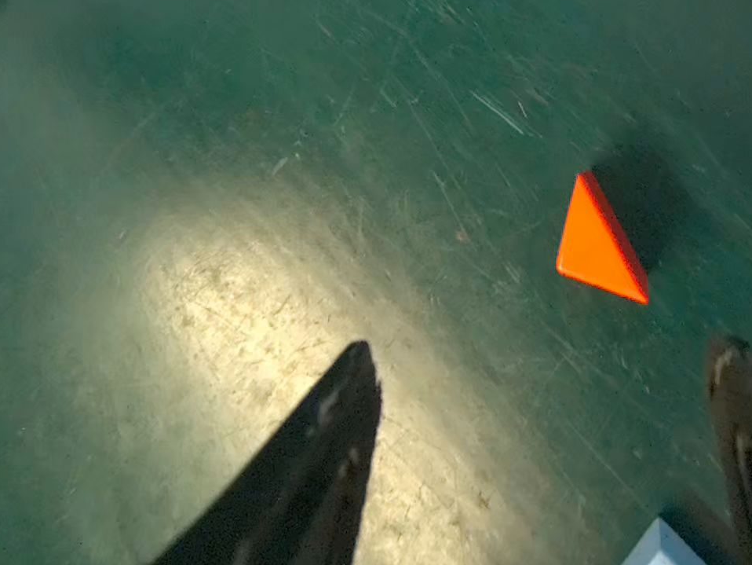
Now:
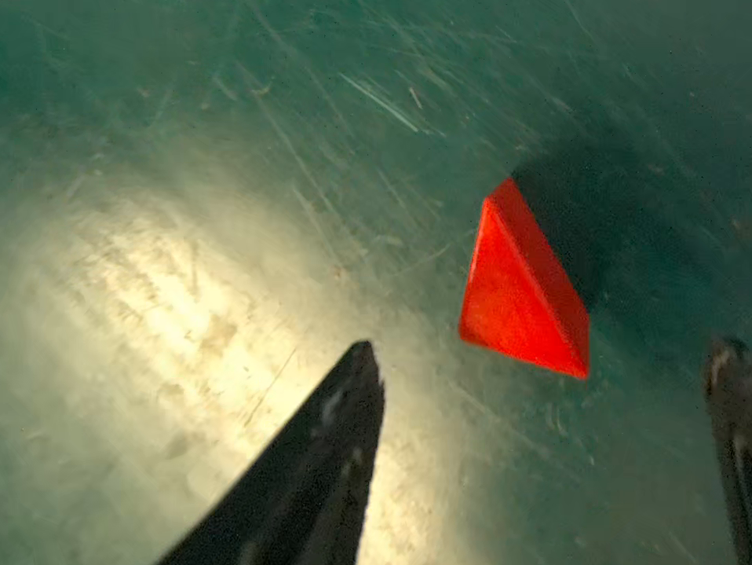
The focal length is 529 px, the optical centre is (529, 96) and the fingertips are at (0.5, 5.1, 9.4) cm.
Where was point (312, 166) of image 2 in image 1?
[446, 156]
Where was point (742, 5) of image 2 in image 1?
out of view
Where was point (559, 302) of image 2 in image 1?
[626, 254]
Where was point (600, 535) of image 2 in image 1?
[653, 449]
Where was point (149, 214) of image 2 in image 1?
[332, 186]
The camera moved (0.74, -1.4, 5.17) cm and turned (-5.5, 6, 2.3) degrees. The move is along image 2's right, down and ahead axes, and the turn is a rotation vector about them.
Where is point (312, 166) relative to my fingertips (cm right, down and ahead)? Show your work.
Same point in image 1: (446, 156)
Lens distortion: small
Corrected for the turn = (446, 156) rotated by (5.5, -6, -2.3) degrees = (390, 110)
Disparity in x = 390 - 312 = 78 px
Pixels from centre = 390 - 529 = -139 px
Depth = (focal length × move right - pixels from centre × move ahead) / disparity = (529 × 0.74 - (-139) × 5.17) / 78 = (391.46 - (-718.63)) / 78 = 1110.09 / 78 = 14.2 cm
Right of the camera = (x - centre x) × depth / focal length = (312 - 529) × 14.2 / 529 = -5.8 cm
Down from the camera = (y - centre y) × depth / focal length = (166 - 96) × 14.2 / 529 = 1.9 cm
Offset = (right, down, depth) - fingertips = (-5.8, 1.9, 14.2) - (0.5, 5.1, 9.4) = (-6.3, -3.2, 4.8) cm
Would closing now pinch that exact spot? no
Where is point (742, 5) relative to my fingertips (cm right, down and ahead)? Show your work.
Same point in image 1: out of view, so can't triangulate
Depth ≈ 13.8 cm
Right of the camera ≈ 5.6 cm
Down from the camera ≈ -2.2 cm
Offset = (right, down, depth) - fingertips = (5.6, -2.2, 13.8) - (0.5, 5.1, 9.4) = (5.1, -7.3, 4.4) cm
Would closing now pinch that exact spot? no
